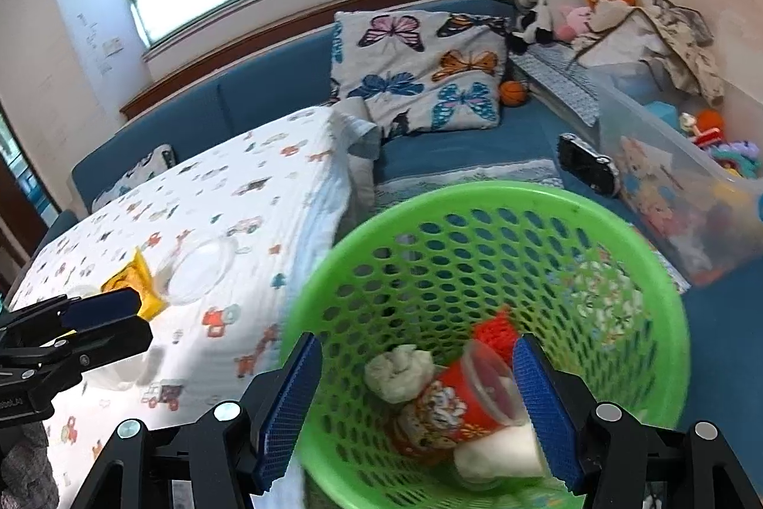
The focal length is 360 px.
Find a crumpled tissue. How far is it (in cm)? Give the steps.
Position in the image: (400, 373)
Endpoints: (370, 390), (432, 357)
Apparent span = √((432 − 370)² + (390 − 357)²) = 70 px
Physical span ≈ 6.1 cm
Distance from the camera = focal length × physical span / apparent span = 360 × 6.1 / 70 = 31.4 cm
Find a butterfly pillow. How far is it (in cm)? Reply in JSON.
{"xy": [426, 71], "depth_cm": 104.9}
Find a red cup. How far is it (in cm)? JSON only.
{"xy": [461, 405], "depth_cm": 27.0}
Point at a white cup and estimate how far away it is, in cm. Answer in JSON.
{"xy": [499, 452], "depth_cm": 27.9}
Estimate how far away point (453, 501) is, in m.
0.234
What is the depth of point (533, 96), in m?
1.092
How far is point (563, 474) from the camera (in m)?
0.068
